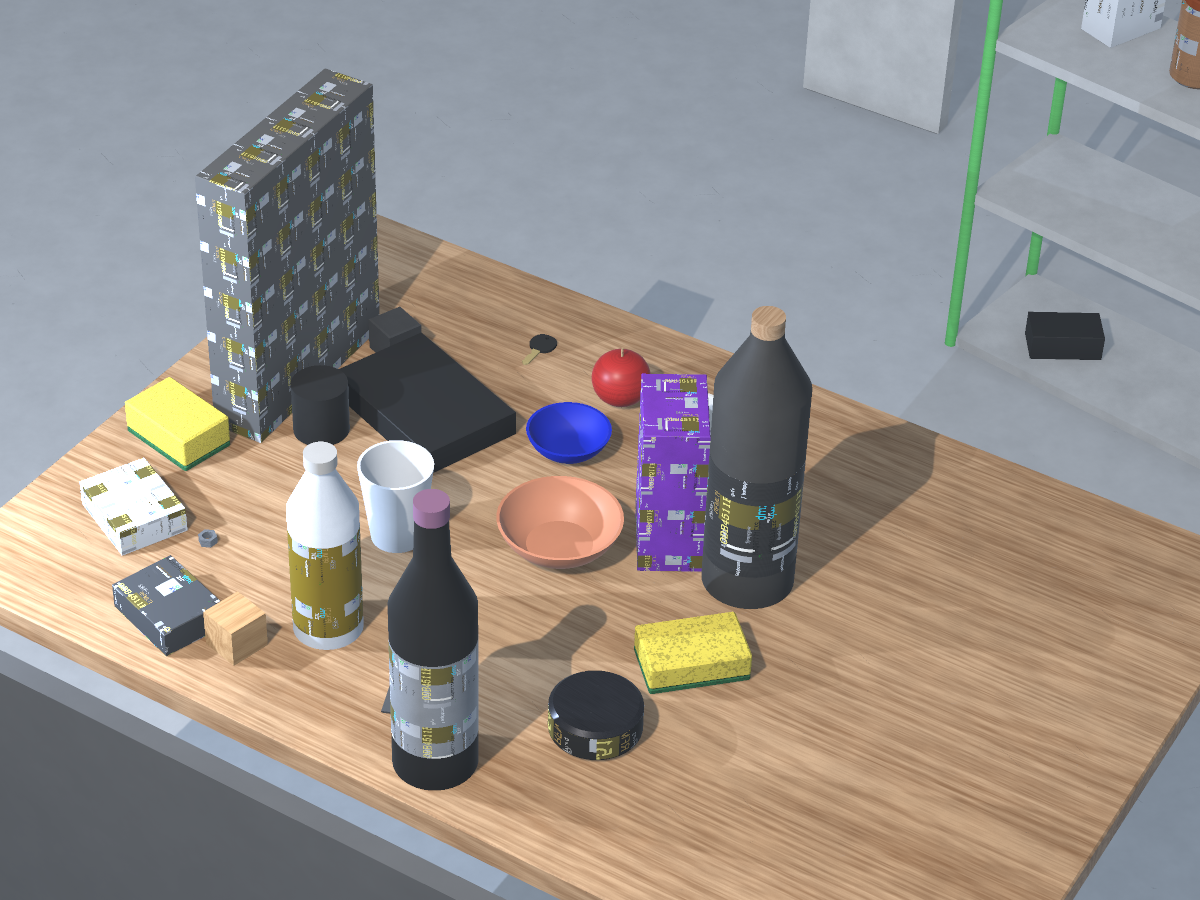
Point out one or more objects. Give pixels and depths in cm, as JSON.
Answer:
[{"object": "cup", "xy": [393, 490], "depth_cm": 261.9}, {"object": "cylinder", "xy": [320, 405], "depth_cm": 276.7}]

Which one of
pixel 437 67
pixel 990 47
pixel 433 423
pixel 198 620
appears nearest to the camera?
pixel 198 620

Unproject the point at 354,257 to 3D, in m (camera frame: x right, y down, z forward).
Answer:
(-0.248, -0.195, 2.847)

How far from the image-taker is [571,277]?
4400mm

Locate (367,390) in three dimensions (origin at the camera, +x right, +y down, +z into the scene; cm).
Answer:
(-23.3, -6.0, 282.4)

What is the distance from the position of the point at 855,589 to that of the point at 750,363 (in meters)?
0.296

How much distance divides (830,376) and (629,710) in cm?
180.6

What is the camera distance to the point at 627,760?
8.147ft

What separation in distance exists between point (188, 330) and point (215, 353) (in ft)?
5.034

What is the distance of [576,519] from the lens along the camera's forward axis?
8.916 ft

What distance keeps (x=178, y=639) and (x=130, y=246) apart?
77.25 inches

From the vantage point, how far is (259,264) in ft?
8.787

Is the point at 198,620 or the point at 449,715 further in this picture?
the point at 198,620

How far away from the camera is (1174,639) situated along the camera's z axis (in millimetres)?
2621

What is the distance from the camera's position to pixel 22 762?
2.286 meters

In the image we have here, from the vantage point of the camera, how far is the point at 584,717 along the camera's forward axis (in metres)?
2.473

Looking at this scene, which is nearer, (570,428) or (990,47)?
(570,428)

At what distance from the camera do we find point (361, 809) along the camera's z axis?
3530mm
